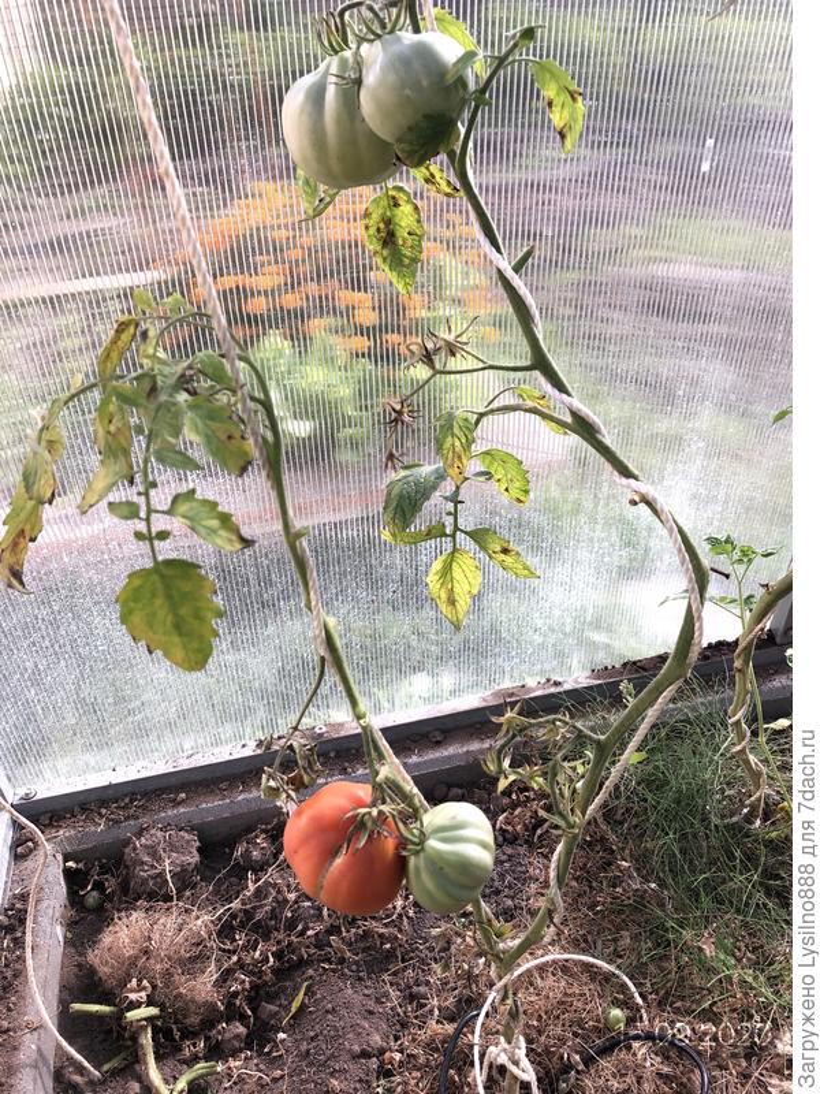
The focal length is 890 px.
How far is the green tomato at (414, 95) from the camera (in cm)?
61.0
